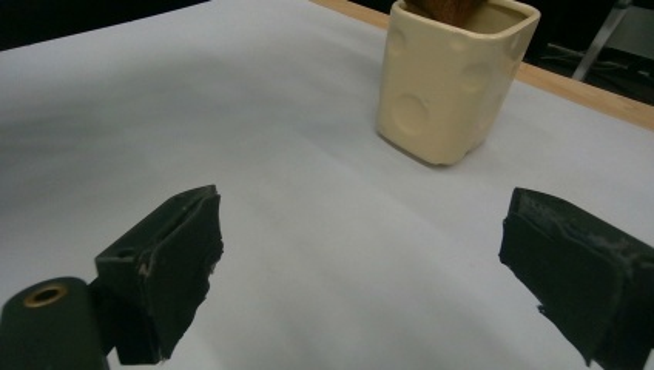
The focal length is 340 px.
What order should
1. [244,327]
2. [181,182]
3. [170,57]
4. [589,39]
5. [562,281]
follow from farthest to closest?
[589,39]
[170,57]
[181,182]
[244,327]
[562,281]

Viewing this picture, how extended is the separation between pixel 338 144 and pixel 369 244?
105 mm

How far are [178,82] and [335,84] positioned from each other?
17.1 centimetres

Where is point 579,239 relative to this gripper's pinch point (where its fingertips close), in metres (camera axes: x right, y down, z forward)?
(0.041, 0.004, -0.046)

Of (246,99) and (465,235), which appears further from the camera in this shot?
(246,99)

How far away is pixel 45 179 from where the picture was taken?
0.26 m

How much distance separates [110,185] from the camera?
10.09 inches

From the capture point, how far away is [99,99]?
33.9 cm

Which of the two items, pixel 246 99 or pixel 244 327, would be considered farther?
pixel 246 99

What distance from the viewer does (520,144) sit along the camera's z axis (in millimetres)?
299

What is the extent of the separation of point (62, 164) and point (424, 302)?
0.975 feet

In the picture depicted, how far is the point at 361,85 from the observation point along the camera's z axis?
0.36 meters

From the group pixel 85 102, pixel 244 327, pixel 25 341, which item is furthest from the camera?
pixel 85 102

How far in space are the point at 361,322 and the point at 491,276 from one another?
3.45 inches

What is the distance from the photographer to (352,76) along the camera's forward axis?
37.8 centimetres

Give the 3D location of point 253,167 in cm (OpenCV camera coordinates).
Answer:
(-5.9, -1.4, 27.3)

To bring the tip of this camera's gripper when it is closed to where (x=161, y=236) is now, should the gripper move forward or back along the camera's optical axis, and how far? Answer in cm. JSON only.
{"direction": "back", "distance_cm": 4.6}

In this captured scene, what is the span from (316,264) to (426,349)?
7.8 cm

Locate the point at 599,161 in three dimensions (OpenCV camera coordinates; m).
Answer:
(0.234, -0.020, 0.285)

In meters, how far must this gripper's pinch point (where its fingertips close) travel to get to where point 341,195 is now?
0.14

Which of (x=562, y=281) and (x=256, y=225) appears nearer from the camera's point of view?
(x=562, y=281)

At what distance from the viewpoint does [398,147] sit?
0.29m

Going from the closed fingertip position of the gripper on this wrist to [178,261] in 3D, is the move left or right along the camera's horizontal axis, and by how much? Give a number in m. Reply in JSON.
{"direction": "left", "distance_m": 0.040}

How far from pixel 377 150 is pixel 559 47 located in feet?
6.21

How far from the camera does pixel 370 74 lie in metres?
0.38

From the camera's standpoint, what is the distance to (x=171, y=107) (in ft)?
1.09

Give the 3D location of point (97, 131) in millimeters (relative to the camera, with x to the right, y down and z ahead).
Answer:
(-208, -48, 303)
